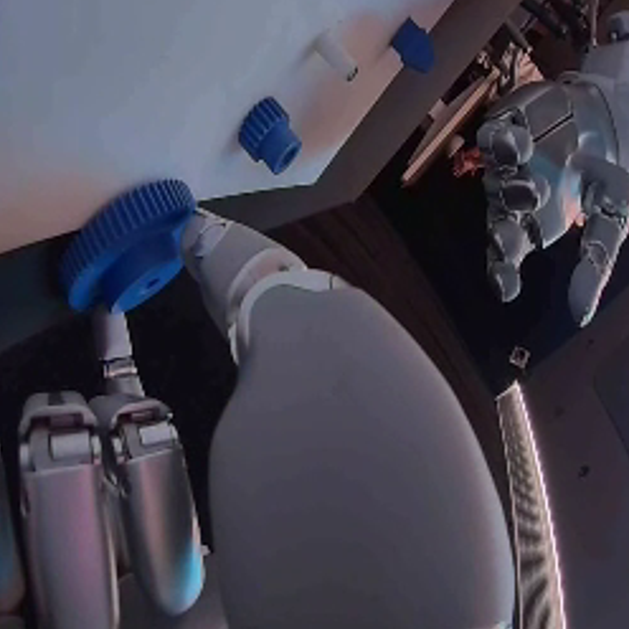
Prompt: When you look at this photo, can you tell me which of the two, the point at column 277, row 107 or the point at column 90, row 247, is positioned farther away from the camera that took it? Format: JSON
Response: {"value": "point at column 277, row 107"}

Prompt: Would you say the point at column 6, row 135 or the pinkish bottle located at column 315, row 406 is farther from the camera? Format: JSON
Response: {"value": null}

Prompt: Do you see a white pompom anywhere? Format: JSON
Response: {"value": false}

